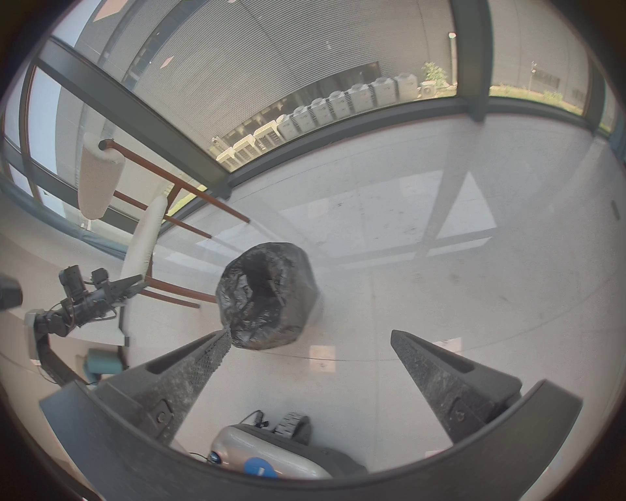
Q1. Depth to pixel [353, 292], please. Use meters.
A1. Maybe 0.519 m.

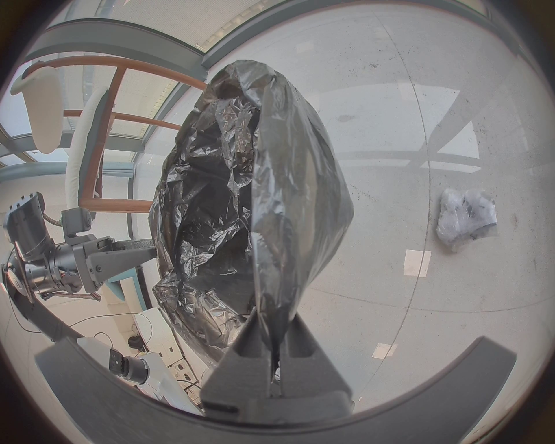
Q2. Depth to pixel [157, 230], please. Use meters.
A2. Maybe 0.147 m.

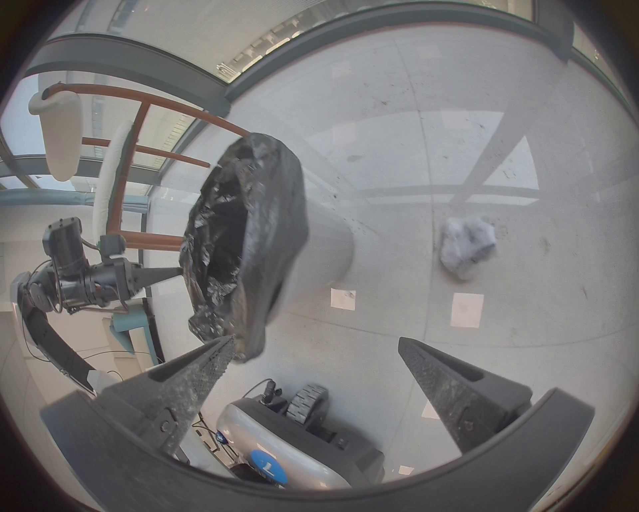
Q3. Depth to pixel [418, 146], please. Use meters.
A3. Maybe 0.296 m.

